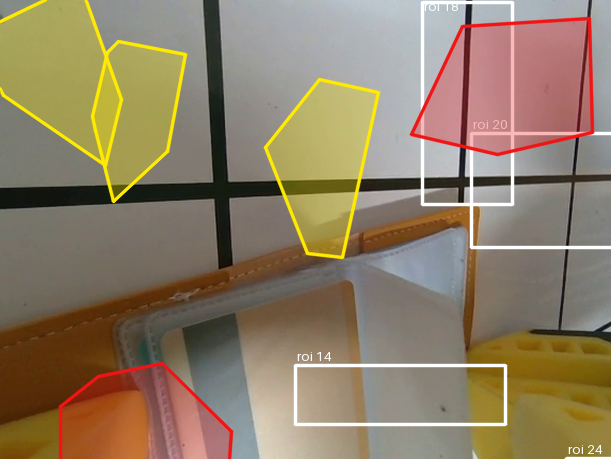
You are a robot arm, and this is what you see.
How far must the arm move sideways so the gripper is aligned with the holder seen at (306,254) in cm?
Left 0.7 cm.
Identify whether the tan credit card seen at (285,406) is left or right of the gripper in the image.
Left.
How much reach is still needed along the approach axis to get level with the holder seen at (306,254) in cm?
About 3.9 cm.
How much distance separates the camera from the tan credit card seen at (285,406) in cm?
About 11.5 cm.
